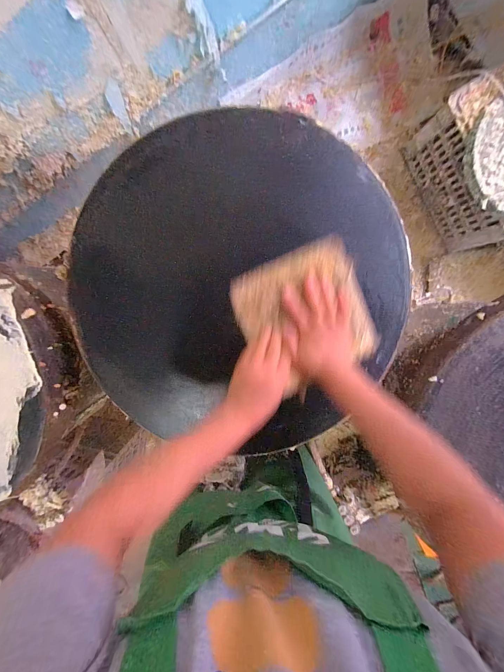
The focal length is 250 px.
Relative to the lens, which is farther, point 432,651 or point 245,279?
point 245,279

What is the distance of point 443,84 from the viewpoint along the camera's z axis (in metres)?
0.967

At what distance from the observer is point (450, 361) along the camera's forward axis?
18.77 inches

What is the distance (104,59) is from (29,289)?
62.2cm

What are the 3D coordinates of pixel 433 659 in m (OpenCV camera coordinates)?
(0.113, 0.202, 0.167)

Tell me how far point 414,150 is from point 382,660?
1433 mm

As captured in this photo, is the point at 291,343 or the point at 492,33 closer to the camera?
the point at 291,343

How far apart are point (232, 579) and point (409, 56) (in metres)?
1.657

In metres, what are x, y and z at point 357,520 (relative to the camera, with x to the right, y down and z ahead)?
(0.249, 0.437, 0.618)

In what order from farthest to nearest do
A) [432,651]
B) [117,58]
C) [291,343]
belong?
[117,58]
[291,343]
[432,651]

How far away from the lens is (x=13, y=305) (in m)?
0.492

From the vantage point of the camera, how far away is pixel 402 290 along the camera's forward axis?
45.7 cm

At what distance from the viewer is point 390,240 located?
0.436 m

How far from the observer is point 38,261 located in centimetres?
111.1

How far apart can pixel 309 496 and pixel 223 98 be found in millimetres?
1334

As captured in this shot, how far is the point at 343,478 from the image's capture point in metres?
0.638

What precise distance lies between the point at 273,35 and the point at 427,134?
66.2 centimetres

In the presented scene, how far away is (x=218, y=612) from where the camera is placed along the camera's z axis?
0.187m

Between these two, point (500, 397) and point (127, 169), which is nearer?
point (127, 169)

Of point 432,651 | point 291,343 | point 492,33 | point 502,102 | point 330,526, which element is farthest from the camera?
point 492,33

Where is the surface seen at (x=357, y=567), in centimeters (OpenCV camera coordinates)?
(9.7, 21.5, 24.4)

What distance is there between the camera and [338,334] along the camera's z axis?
1.410ft

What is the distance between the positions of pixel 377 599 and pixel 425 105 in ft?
4.973
